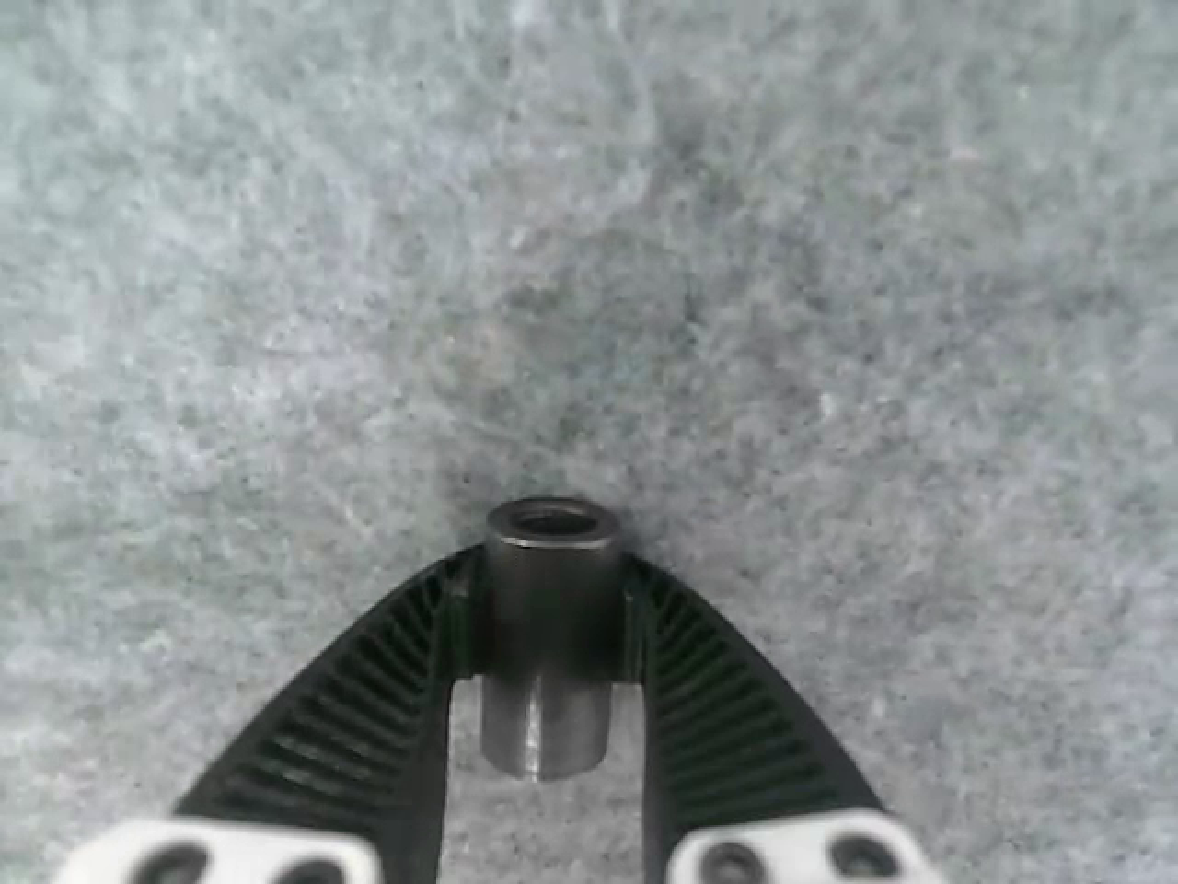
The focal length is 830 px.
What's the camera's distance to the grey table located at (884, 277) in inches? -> 4.3
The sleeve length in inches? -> 1.5
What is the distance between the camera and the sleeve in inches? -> 4.3
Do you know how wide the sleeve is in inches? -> 0.7
